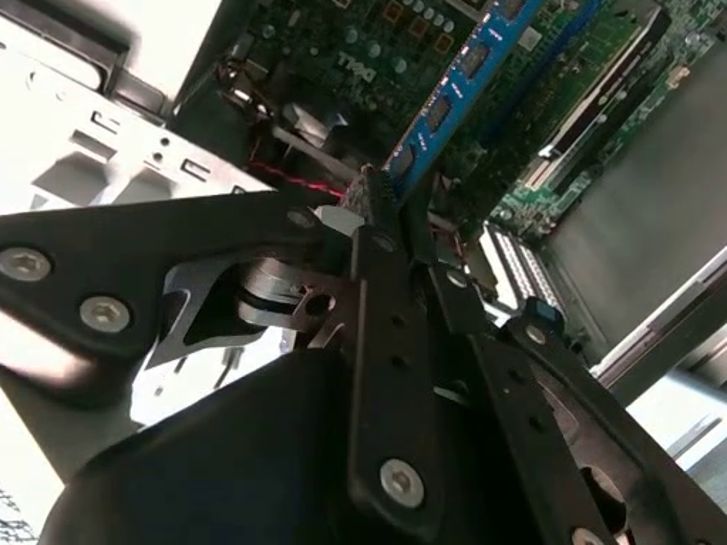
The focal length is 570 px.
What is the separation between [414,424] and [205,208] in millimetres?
56

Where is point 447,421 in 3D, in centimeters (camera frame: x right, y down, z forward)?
(1.3, 2.4, 9.3)

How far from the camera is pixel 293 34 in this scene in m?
0.336

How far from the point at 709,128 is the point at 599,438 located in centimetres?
29.0

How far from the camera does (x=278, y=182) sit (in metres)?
0.229

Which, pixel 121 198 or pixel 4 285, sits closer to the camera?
pixel 4 285

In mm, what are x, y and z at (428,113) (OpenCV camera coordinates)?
(19, -46, 160)

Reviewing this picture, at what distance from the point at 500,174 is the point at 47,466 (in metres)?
0.302

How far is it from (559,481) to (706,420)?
52.4 cm

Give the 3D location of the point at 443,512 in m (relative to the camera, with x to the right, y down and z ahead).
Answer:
(0.009, 0.028, 0.068)

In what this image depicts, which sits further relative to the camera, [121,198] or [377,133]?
[121,198]

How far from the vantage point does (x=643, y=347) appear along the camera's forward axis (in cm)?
27.4

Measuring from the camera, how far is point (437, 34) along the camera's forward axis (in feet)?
1.100

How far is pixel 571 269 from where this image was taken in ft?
1.244

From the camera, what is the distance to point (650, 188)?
344 millimetres

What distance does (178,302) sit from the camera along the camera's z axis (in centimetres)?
9.7

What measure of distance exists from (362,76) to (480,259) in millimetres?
136

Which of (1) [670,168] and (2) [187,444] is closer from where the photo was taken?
(2) [187,444]

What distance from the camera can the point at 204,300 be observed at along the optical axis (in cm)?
11.0

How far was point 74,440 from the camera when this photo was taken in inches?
2.78

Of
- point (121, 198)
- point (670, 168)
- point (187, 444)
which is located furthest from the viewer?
point (121, 198)

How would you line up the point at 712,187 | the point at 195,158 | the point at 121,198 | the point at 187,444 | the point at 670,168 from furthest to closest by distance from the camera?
the point at 121,198, the point at 670,168, the point at 712,187, the point at 195,158, the point at 187,444

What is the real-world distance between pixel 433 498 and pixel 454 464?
0.054 ft
